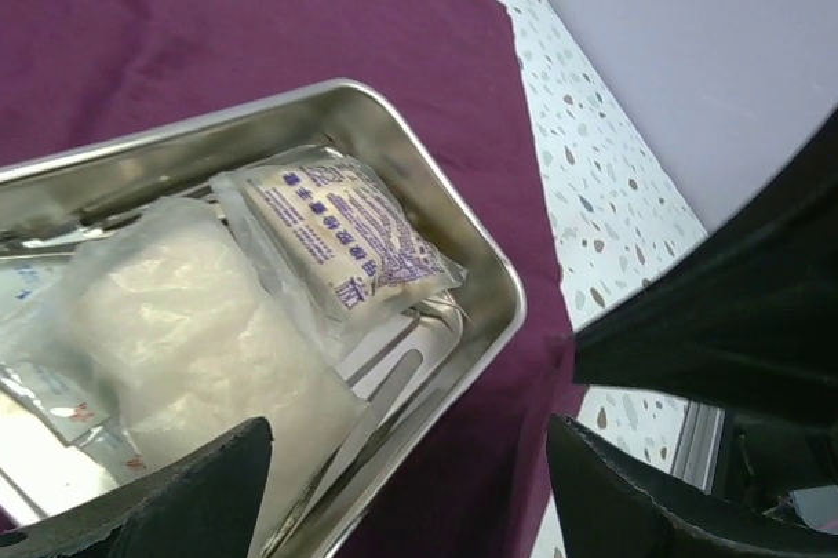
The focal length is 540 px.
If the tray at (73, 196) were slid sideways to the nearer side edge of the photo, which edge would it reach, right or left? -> Left.
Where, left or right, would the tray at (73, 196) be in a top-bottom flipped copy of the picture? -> Left.
